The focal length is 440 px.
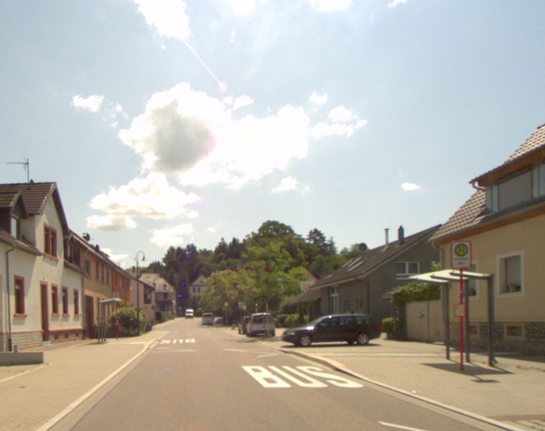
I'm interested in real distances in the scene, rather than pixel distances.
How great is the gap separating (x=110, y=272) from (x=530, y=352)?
34.2 m

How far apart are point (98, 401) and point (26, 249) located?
13.3 metres

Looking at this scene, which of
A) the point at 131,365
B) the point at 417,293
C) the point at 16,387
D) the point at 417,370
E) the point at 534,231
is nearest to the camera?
the point at 16,387

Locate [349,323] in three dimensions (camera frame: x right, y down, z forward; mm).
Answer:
(3474, 5100, 21228)

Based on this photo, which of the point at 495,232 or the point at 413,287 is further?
the point at 413,287

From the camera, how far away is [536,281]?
16.7 meters

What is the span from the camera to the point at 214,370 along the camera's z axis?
10918 millimetres

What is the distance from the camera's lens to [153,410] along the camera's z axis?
275 inches

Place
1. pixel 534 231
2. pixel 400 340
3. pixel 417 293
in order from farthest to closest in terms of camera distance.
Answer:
pixel 417 293
pixel 400 340
pixel 534 231

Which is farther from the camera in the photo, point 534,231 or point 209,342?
point 209,342

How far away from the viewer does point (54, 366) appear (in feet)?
40.2

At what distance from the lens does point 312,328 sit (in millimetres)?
20998

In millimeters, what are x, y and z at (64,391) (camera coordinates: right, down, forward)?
(-4552, 3758, 8354)

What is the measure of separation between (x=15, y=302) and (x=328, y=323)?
14523 millimetres

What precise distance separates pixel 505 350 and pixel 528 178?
662cm

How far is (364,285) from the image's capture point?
126ft

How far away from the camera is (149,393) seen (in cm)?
863

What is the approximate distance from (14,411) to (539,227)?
55.4 ft

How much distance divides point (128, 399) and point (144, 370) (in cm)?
492

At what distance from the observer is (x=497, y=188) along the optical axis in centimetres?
1989

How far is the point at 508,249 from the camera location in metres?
18.6

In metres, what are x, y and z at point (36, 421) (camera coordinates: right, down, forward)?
(-3.74, 3.17, 5.85)

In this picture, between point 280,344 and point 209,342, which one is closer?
point 280,344
